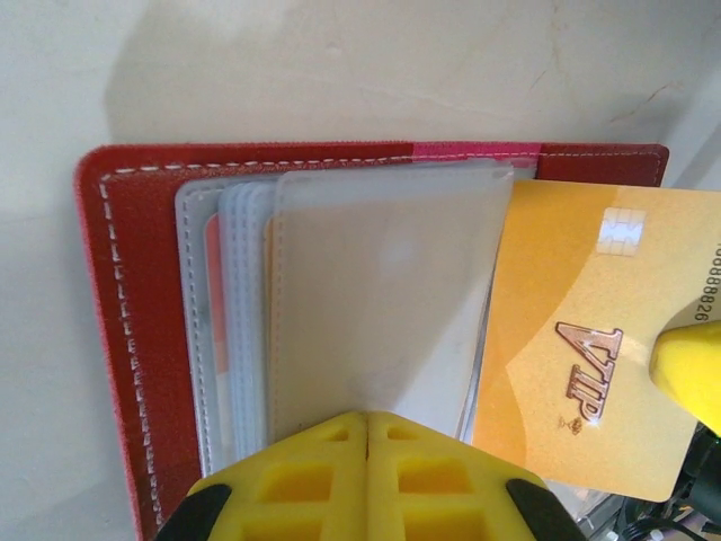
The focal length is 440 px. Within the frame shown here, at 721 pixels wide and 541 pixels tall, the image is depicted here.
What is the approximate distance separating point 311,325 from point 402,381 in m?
0.031

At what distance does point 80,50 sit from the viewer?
0.184 feet

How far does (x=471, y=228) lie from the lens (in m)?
0.094

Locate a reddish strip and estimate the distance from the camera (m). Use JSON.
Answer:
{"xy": [212, 282], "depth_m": 0.069}

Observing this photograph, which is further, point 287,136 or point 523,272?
point 523,272

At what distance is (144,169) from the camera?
63mm

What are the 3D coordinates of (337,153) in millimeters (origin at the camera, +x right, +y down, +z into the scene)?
(-4, -21, 81)

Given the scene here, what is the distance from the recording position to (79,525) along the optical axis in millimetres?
77

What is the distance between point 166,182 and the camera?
65 millimetres

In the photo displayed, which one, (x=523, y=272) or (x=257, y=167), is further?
(x=523, y=272)

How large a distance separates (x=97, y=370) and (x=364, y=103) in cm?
6.5

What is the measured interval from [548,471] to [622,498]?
24.4cm

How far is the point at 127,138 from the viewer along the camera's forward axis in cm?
6.2

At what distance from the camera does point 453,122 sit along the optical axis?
9.6 centimetres

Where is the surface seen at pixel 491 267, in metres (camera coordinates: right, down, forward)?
(0.031, -0.001, 0.105)

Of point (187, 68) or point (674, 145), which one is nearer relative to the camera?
point (187, 68)

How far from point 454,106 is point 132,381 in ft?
0.268

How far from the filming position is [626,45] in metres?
0.124
